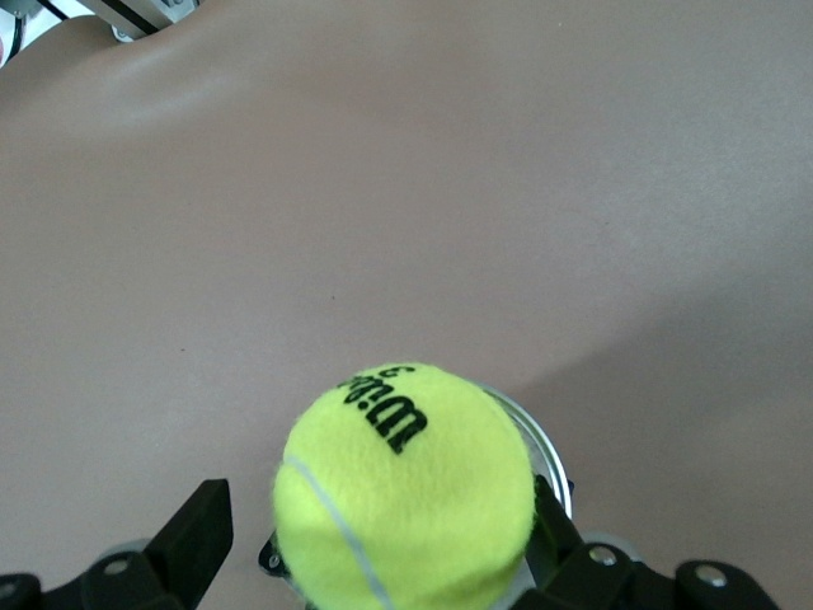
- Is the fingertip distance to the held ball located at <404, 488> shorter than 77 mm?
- Yep.
